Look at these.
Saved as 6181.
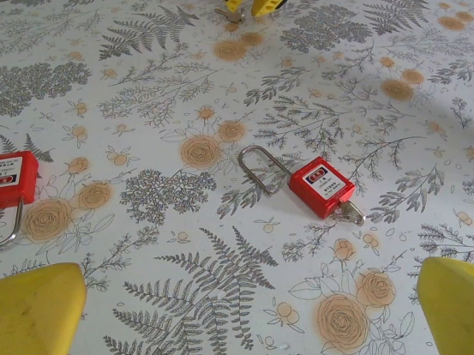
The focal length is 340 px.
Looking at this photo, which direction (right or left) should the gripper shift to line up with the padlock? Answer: left
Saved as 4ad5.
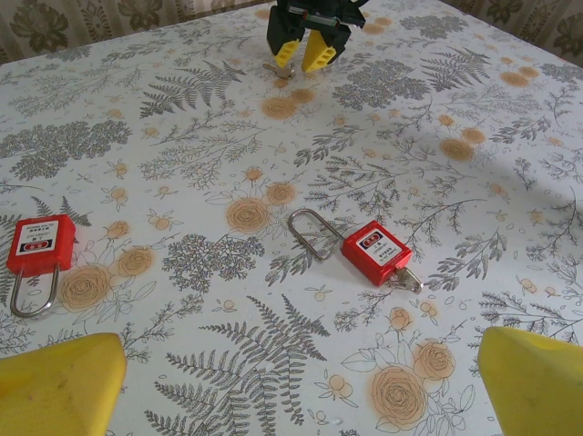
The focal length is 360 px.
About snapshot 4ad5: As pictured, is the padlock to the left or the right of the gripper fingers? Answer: left
